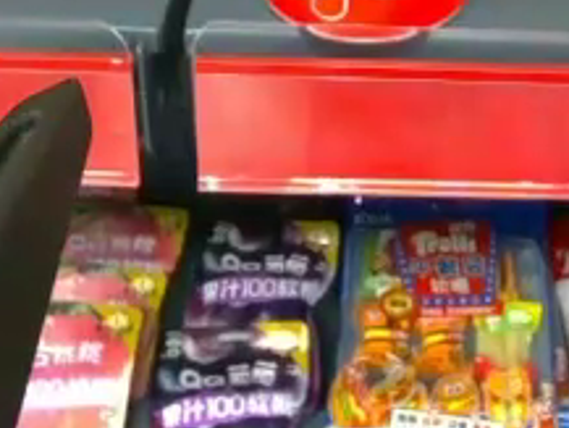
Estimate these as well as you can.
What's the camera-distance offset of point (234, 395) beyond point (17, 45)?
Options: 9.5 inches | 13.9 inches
13.9 inches
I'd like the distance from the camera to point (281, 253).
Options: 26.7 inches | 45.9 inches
26.7 inches
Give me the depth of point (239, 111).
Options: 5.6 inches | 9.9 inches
9.9 inches
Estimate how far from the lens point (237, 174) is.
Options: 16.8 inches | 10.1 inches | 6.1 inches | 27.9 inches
10.1 inches
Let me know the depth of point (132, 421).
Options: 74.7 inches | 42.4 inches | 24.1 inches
24.1 inches
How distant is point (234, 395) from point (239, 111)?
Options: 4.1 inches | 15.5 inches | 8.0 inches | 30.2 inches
15.5 inches
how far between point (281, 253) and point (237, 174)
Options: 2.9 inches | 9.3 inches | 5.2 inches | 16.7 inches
16.7 inches
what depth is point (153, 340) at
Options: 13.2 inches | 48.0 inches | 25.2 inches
25.2 inches
